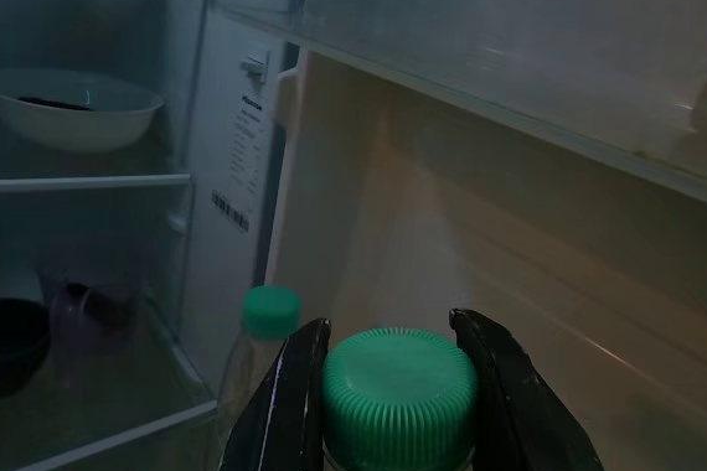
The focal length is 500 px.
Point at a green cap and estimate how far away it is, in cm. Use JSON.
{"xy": [398, 386], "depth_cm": 8.1}
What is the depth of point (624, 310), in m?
0.199
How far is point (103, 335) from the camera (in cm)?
49.0
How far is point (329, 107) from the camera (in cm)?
27.4
